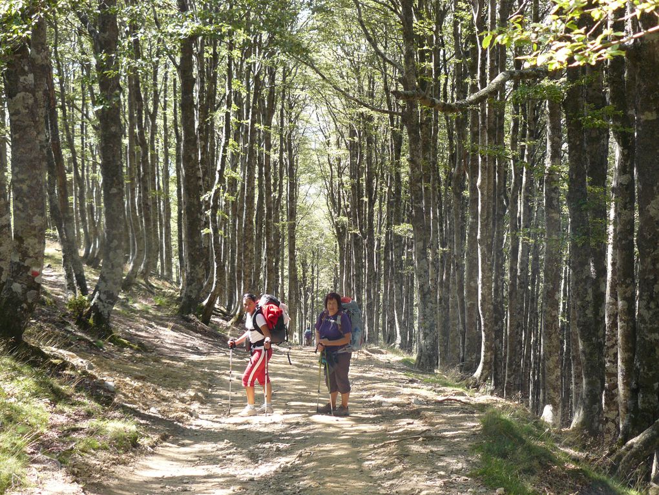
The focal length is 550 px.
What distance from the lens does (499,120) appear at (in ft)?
54.7

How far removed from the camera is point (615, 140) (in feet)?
28.3

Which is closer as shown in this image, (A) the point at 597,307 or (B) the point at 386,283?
(A) the point at 597,307

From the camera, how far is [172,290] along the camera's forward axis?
2497 cm

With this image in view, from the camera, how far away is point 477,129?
1555 cm

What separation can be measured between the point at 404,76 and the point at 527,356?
18.8 m

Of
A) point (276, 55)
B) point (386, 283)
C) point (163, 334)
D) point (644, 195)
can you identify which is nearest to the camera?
point (644, 195)

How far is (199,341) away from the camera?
16.2 m

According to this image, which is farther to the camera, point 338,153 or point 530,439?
point 338,153

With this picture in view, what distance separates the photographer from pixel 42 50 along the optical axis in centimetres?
883

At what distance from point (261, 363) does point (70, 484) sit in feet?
13.8

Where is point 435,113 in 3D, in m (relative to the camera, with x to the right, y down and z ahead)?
(3.78, -4.78, 19.75)

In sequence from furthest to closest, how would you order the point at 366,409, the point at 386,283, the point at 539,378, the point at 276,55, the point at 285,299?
the point at 285,299 → the point at 386,283 → the point at 539,378 → the point at 276,55 → the point at 366,409

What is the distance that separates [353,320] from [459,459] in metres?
3.31

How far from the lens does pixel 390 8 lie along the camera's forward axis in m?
14.6

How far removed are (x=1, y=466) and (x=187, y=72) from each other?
13.4 m

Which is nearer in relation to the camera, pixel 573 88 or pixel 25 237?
pixel 25 237

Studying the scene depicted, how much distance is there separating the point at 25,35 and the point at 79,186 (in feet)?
61.3

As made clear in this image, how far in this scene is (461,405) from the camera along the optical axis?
915 cm

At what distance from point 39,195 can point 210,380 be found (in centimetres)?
546

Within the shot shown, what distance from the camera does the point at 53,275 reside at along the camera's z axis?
19609 mm

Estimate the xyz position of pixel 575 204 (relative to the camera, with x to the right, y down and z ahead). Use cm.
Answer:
(479, -83, 1076)

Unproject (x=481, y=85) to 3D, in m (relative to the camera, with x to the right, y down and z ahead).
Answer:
(3.66, -3.89, 13.29)
